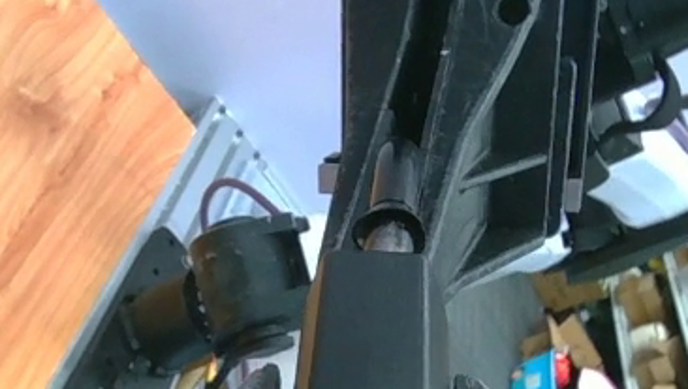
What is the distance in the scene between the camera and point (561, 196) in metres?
0.23

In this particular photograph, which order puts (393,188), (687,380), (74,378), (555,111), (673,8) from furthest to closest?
1. (687,380)
2. (74,378)
3. (673,8)
4. (555,111)
5. (393,188)

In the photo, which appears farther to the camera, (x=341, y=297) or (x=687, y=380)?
(x=687, y=380)

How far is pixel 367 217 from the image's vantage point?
16.4 cm

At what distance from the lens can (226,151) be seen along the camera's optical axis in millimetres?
823

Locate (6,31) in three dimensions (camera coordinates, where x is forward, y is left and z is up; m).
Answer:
(0.615, 0.244, 0.117)

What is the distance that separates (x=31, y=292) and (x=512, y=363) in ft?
12.25

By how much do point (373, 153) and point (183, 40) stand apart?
0.67 metres

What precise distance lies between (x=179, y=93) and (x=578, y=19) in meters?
0.66

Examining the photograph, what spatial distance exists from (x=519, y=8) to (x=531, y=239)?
0.06 metres

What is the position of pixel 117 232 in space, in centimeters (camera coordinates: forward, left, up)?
(62.5, 17.1, -3.0)

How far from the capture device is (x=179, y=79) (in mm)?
842

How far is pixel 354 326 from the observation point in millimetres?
133

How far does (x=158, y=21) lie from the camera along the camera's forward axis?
0.81 metres

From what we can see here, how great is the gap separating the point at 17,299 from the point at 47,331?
2.8 cm

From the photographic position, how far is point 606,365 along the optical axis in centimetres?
447.3

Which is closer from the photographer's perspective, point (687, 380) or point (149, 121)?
point (149, 121)

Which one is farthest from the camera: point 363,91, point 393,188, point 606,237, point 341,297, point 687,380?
point 687,380

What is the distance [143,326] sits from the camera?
1.868 ft

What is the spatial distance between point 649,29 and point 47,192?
1.416 ft

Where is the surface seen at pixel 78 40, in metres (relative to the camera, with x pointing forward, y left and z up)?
(0.683, 0.214, 0.123)

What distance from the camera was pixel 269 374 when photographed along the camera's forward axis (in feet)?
0.45

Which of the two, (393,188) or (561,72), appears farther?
(561,72)
